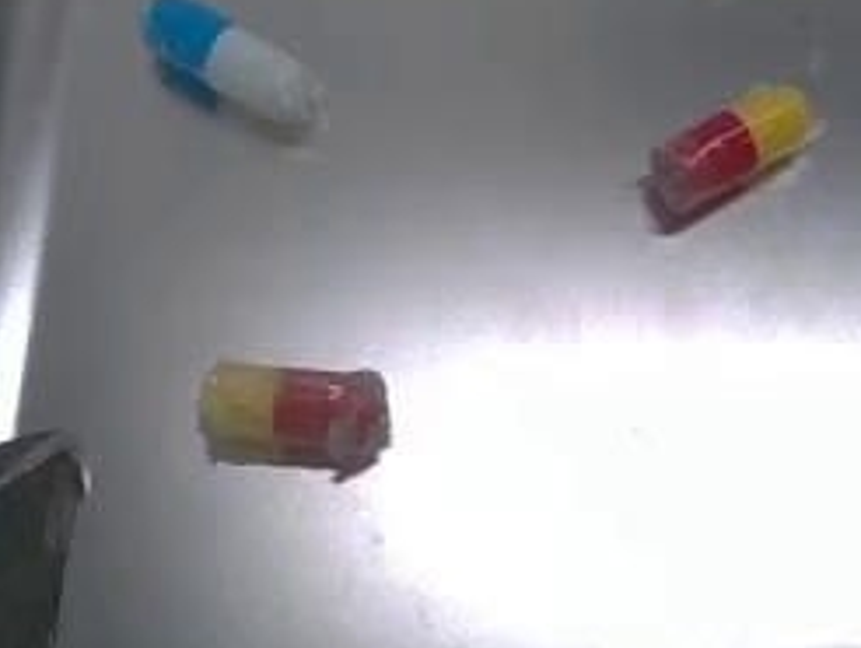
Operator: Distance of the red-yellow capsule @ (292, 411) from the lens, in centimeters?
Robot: The red-yellow capsule @ (292, 411) sits about 14.0 centimeters away.
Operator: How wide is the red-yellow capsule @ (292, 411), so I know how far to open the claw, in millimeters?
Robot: Just about 10 millimeters.
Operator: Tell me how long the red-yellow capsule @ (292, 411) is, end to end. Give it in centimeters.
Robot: around 2.0 centimeters
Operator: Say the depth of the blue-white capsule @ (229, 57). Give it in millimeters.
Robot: Around 155 millimeters.
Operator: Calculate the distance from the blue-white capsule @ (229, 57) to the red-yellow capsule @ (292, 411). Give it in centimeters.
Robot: Best guess: 4.3 centimeters.
